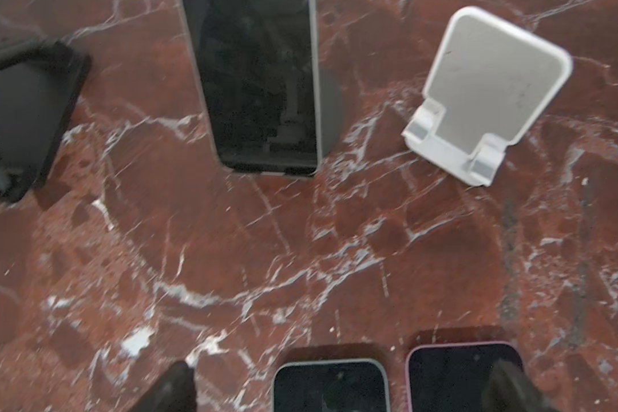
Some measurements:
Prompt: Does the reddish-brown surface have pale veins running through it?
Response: Yes, it does.

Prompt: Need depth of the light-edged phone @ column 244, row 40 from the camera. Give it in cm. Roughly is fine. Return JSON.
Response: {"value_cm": 21}

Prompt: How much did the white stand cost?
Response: Can't tell from the photo.

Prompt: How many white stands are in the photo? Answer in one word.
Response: One

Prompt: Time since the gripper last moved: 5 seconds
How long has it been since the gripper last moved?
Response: It has been 5 seconds since the gripper last moved.

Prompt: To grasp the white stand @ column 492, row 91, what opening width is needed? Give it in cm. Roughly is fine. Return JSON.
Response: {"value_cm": 7}

